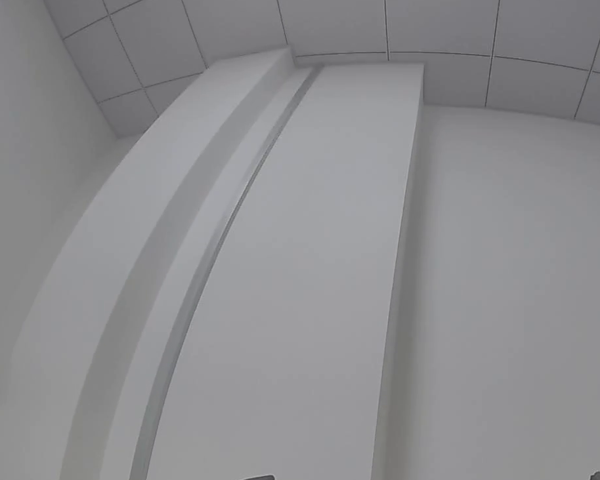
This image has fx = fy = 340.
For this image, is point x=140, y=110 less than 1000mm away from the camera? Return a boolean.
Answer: false
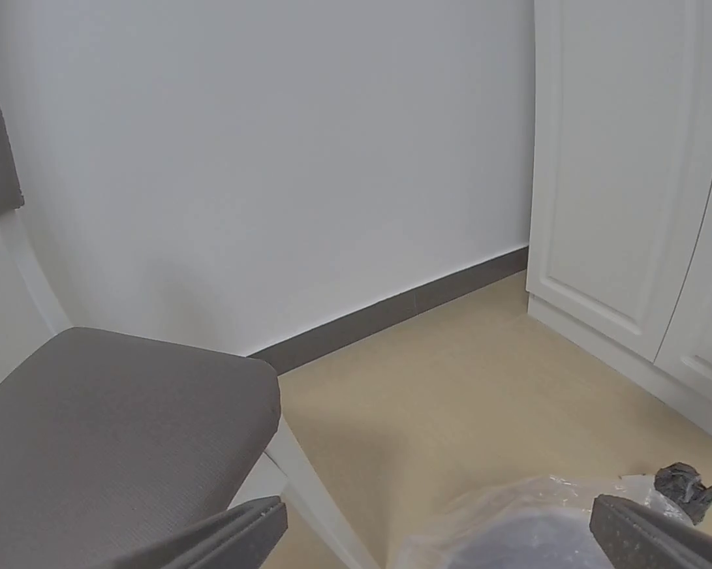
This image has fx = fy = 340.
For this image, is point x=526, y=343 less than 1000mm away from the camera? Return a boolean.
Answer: true
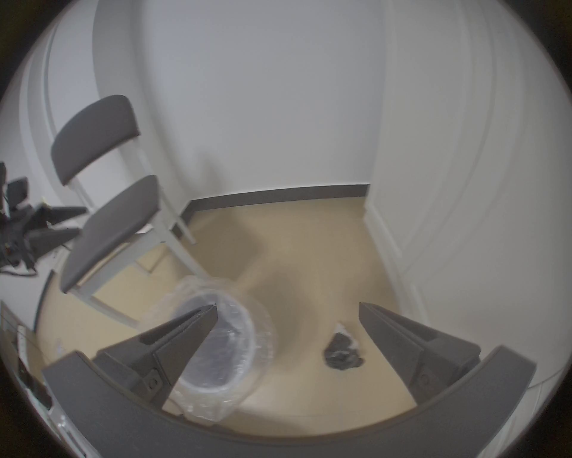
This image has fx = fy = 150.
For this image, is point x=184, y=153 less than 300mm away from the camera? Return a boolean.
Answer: false
